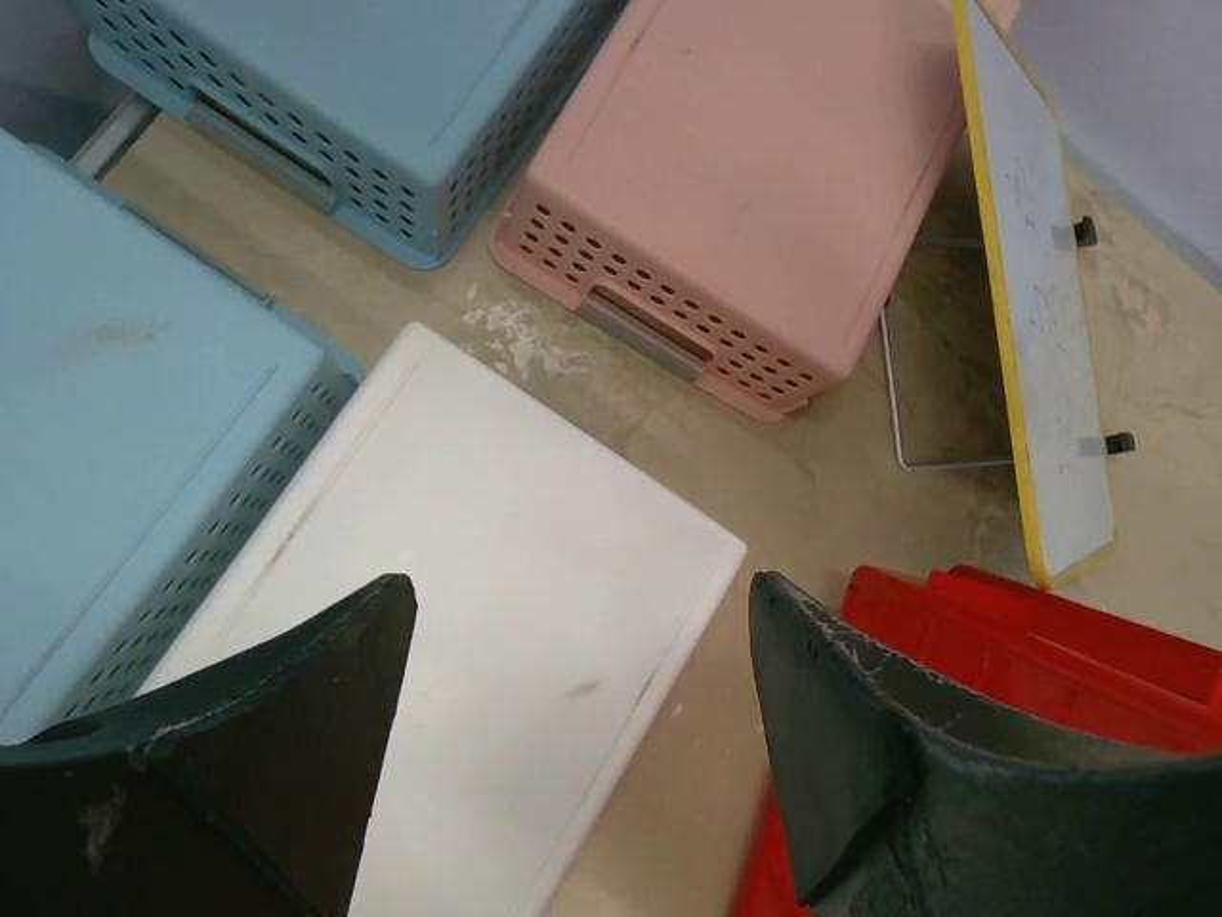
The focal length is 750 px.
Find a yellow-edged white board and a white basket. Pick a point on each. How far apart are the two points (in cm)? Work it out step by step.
Yellow-edged white board: at (1022, 287), depth ≈ 36.3 cm
White basket: at (459, 633), depth ≈ 31.8 cm
Gap in the image plane ≈ 31.1 cm
Depth gap = 36.3 - 31.8 = 4.5 cm
Total distance = √(gap in the image plane² + depth gap²) = √(31.1² + 4.5²) = 31.4 cm
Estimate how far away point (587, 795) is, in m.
0.326
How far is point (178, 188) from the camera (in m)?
0.383
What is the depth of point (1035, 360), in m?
0.366
